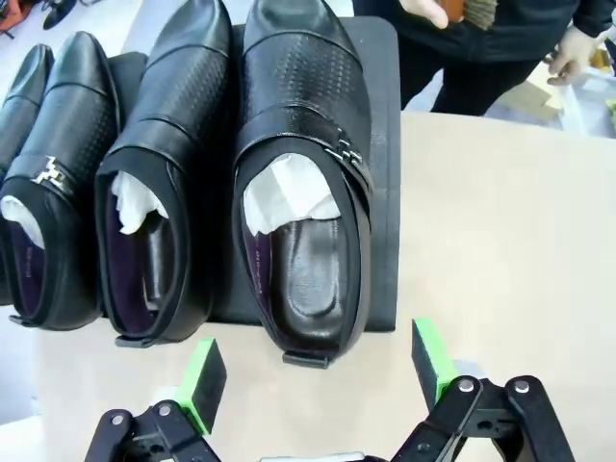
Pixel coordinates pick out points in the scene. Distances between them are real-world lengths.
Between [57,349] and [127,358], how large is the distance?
0.128m

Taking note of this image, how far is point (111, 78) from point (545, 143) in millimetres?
456

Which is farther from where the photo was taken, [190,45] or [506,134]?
[506,134]

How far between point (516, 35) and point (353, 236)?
0.476 metres

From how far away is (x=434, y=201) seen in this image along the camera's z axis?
1.096 feet

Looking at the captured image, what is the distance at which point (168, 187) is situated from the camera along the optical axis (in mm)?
186

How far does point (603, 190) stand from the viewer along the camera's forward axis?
0.309m

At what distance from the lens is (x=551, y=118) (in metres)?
1.163

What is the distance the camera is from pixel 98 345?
14.02 inches

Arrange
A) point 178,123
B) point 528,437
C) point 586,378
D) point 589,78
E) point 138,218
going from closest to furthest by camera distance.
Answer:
point 528,437
point 178,123
point 138,218
point 586,378
point 589,78

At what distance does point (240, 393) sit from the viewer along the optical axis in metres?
0.328

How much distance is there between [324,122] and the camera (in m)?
0.181

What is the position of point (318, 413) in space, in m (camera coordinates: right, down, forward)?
(0.009, 0.174, 0.315)

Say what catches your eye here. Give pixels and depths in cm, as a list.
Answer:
- stand (385, 192): 25.4 cm

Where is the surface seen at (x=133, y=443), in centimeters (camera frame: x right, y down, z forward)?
(-5.3, 6.3, 8.4)

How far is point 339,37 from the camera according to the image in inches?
8.54

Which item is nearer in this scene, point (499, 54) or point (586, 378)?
point (586, 378)

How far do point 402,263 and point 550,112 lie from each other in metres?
1.307
